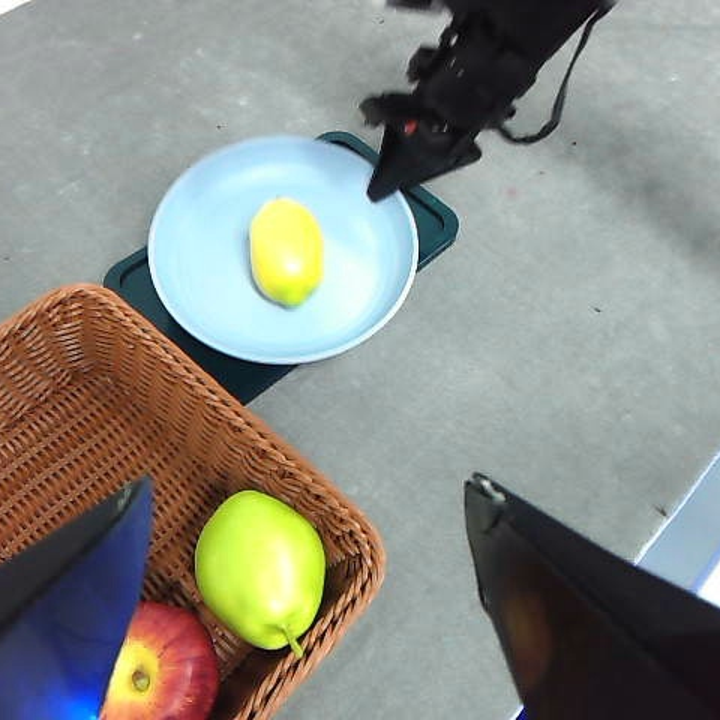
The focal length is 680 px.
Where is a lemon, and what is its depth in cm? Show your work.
Pixel: (285, 228)
Endpoints: (286, 198), (286, 305)
Apparent span = 305 − 198 = 107 px
Real span ≈ 8.2 cm
Depth = focal length × real span ÷ apparent span = 680 × 8.2 ÷ 107 = 52.1 cm
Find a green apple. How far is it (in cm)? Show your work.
Pixel: (261, 558)
Endpoints: (237, 635), (282, 503)
Apparent span = √((282 − 237)² + (635 − 503)²) = 139 px
Real span ≈ 7.2 cm
Depth = focal length × real span ÷ apparent span = 680 × 7.2 ÷ 139 = 35.2 cm
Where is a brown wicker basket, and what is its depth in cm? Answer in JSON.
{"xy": [71, 401], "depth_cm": 48.7}
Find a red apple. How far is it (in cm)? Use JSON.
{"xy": [165, 675], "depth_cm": 34.0}
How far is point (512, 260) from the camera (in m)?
0.57
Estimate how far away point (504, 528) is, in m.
0.11
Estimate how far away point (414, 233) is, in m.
0.54
